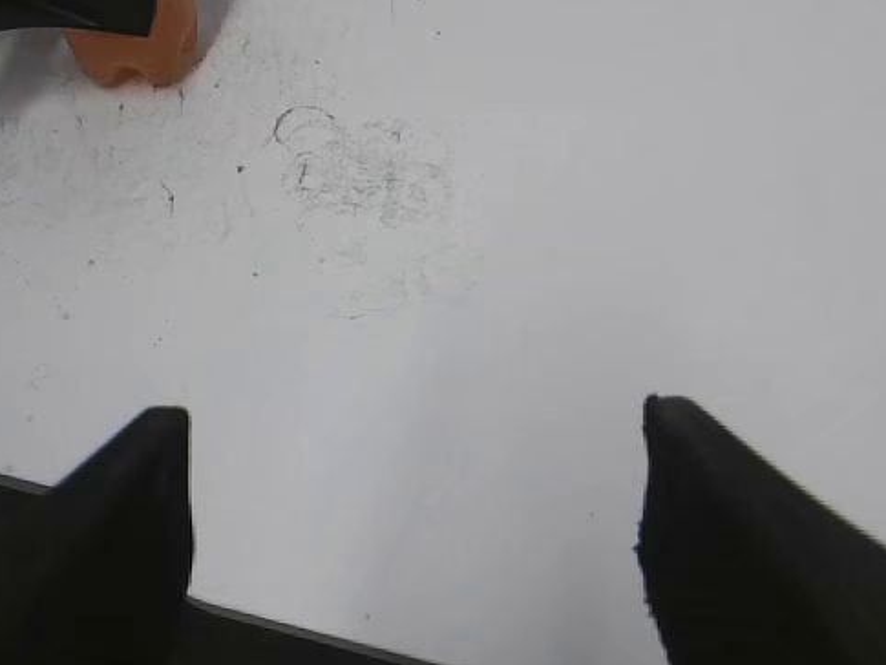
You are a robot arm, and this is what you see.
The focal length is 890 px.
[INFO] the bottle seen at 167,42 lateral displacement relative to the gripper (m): left: 0.111
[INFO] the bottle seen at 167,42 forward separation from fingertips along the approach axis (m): 0.327
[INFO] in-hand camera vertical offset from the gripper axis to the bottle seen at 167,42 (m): up: 0.004
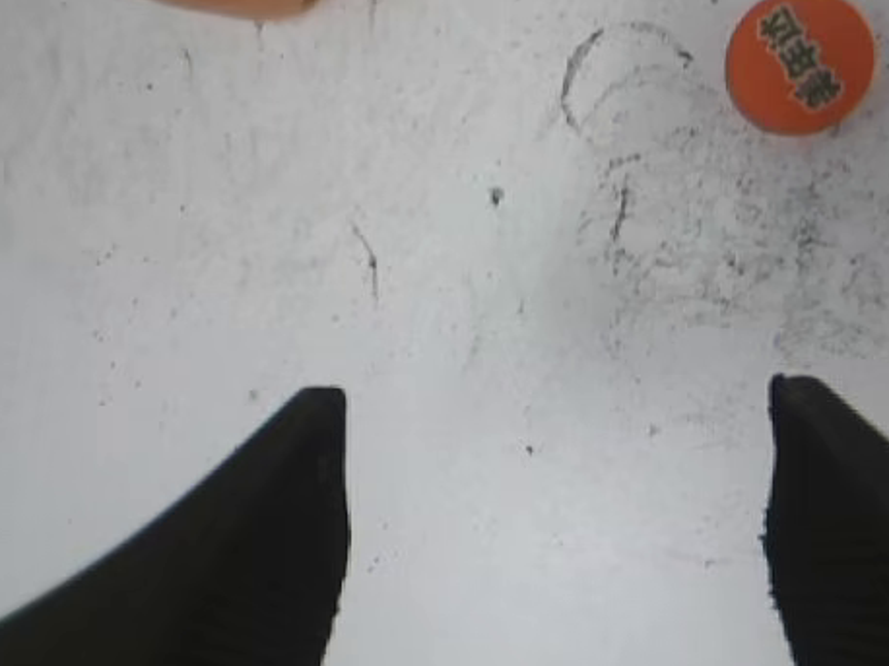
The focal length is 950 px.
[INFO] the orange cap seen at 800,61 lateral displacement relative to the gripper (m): right: 0.049
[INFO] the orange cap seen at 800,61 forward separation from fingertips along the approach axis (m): 0.085
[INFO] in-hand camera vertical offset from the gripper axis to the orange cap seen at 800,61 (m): up: 0.032
